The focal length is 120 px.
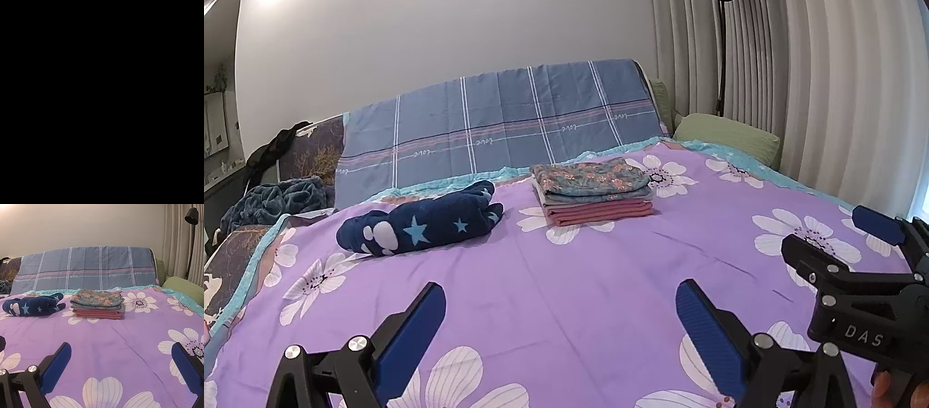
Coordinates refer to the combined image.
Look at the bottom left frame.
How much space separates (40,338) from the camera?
367 millimetres

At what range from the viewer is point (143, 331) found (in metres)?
0.370

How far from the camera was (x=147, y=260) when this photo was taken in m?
1.189

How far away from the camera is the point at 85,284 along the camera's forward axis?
1082mm

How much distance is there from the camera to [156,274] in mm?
1175

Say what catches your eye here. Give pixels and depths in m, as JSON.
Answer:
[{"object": "purple flowered bedspread", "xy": [116, 337], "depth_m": 0.359}]

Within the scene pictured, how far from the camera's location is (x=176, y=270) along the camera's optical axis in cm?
119.3

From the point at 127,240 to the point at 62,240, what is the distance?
75.3 cm

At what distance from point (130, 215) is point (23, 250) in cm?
137.3

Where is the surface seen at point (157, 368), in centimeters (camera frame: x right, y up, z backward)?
(12.1, -14.1, -23.3)

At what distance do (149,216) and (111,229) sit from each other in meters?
0.556

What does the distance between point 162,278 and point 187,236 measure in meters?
0.584

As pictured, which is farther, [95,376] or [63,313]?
[63,313]

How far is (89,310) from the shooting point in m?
0.496

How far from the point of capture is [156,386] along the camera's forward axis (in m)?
0.196

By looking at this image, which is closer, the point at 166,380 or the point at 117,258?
the point at 166,380

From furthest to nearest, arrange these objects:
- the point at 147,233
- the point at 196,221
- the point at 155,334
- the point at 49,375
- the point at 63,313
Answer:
the point at 147,233 > the point at 196,221 > the point at 63,313 > the point at 155,334 > the point at 49,375

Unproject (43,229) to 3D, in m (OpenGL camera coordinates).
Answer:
(-0.738, 0.905, -1.154)
